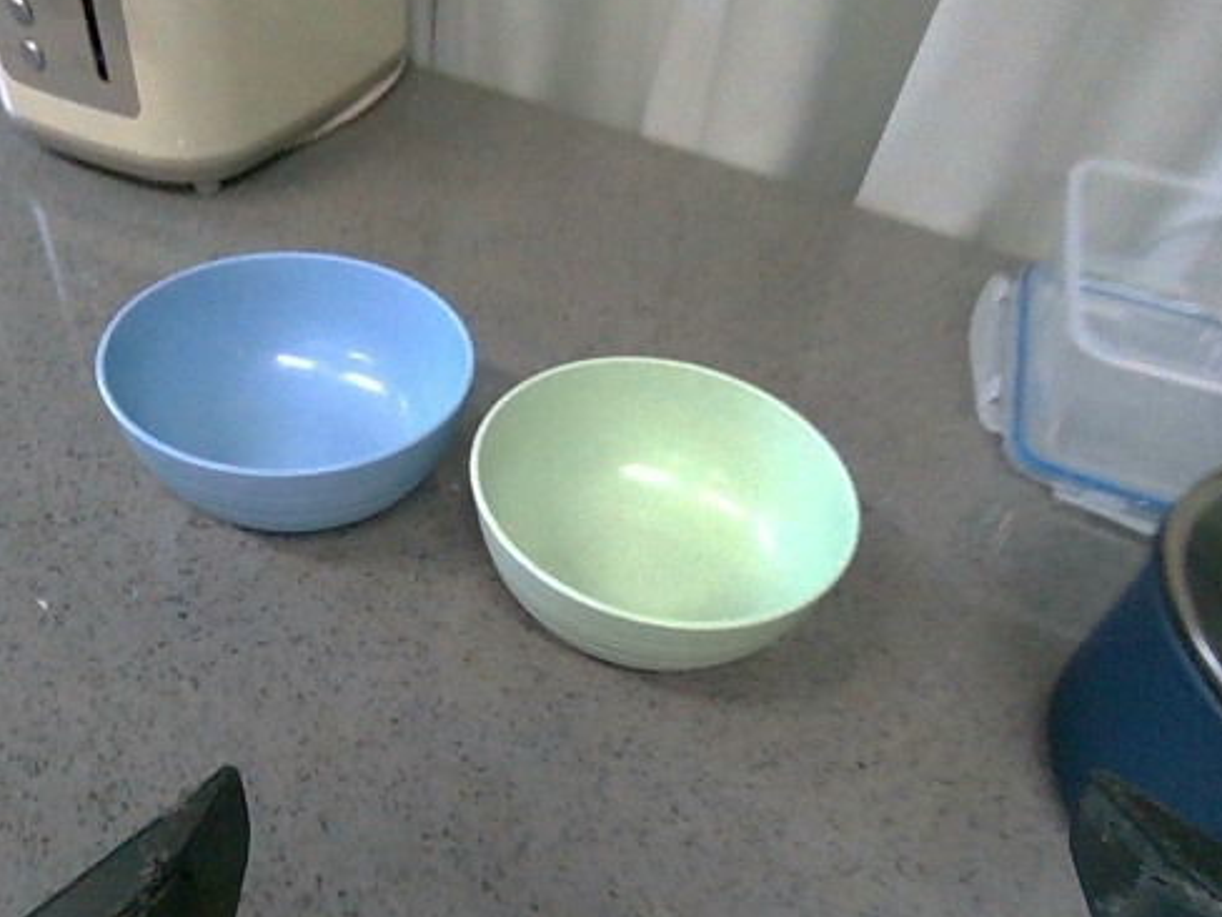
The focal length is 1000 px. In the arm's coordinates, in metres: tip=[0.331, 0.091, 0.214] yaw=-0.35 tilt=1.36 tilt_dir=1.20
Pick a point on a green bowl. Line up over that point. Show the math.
Green bowl: at (664, 509)
Spot straight below the gripper: below the picture
Offset right in the picture ≈ 0.048 m
Offset up in the picture ≈ 0.253 m
Picture right, in the arm's axes = (cos(yaw), sin(yaw)) = (cos(-0.35), sin(-0.35)) = (0.939, -0.343)
Picture up, in the arm's axes = (-sin(yaw), cos(yaw)) = (0.343, 0.939)
Move = offset right · picture right + offset up · picture up = 0.048 · (0.939, -0.343) + 0.253 · (0.343, 0.939) = (0.132, 0.221) m
Goal = tip + move = (0.331, 0.091) + (0.132, 0.221) = (0.463, 0.312) m
Distance to move = √(0.132² + 0.221²) = 0.257 m
Lined up to begin with (within 0.02 m)? 0.257 ≥ 0.02, so no
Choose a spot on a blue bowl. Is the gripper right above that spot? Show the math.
Blue bowl: at (284, 384)
Spot straight below the gripper: below the picture
Offset right in the picture ≈ -0.111 m
Offset up in the picture ≈ 0.297 m
Picture right, in the arm's axes = (cos(yaw), sin(yaw)) = (cos(-0.35), sin(-0.35)) = (0.939, -0.343)
Picture up, in the arm's axes = (-sin(yaw), cos(yaw)) = (0.343, 0.939)
Move = offset right · picture right + offset up · picture up = -0.111 · (0.939, -0.343) + 0.297 · (0.343, 0.939) = (-0.002, 0.317) m
Goal = tip + move = (0.331, 0.091) + (-0.002, 0.317) = (0.329, 0.408) m
Distance to move = √((-0.002)² + 0.317²) = 0.317 m
Lined up (within 0.02 m)? 0.317 ≥ 0.02, so no
